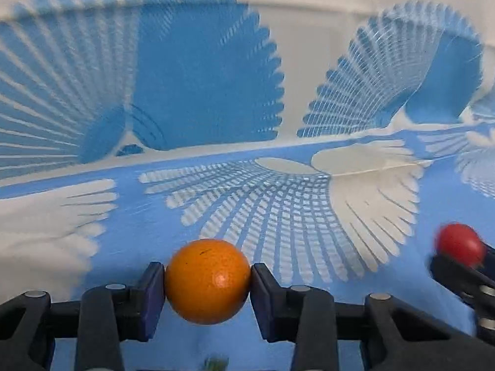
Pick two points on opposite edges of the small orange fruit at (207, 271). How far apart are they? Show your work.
True size: about 3.5 cm
Endpoints: (207, 238), (207, 325)
Size in the image = 325 - 238 = 87 px
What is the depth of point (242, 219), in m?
0.270
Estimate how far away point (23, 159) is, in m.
0.252
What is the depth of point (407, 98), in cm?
34.8
